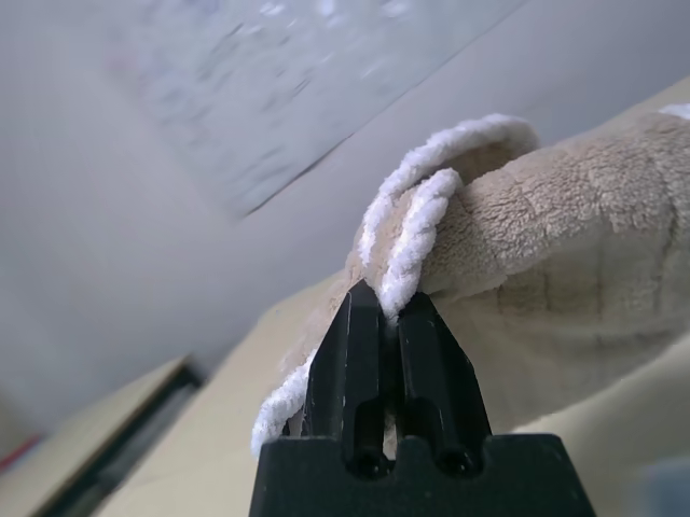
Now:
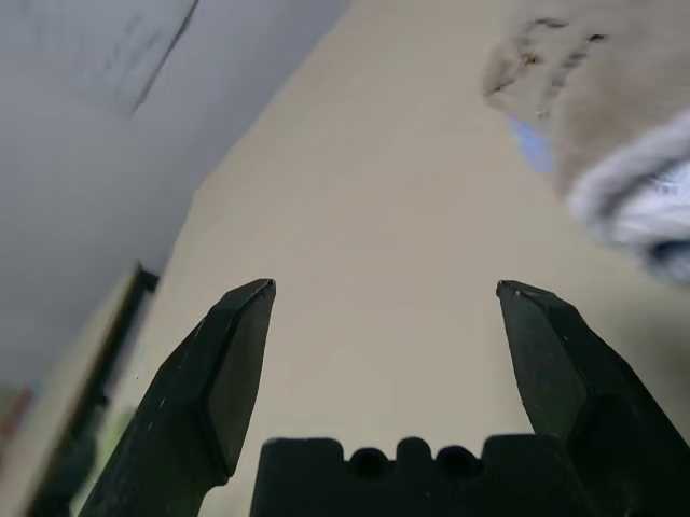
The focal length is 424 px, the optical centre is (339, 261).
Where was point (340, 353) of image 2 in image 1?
out of view
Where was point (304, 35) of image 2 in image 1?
hidden
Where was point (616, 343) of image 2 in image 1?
out of view
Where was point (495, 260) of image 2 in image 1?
out of view
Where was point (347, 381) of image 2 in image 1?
out of view
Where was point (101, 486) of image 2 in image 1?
on the gripper
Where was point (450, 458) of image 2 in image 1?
on the gripper
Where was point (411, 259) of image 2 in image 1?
out of view
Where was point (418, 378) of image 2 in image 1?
out of view
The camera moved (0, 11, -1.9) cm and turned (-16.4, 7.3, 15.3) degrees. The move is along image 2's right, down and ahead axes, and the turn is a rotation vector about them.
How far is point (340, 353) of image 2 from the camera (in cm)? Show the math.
Same point in image 1: out of view, so can't triangulate
Estimated depth ≈ 32.9 cm
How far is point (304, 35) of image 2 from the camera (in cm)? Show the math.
Same point in image 1: hidden, so can't triangulate
Estimated depth ≈ 100.4 cm
